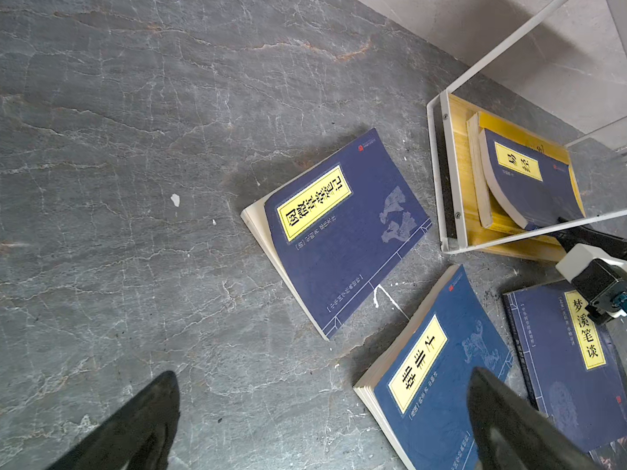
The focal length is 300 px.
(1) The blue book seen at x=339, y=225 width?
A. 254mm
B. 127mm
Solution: B
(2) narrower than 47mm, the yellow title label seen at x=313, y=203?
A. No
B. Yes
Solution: B
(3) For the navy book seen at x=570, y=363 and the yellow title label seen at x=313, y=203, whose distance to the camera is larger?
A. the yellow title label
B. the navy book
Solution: B
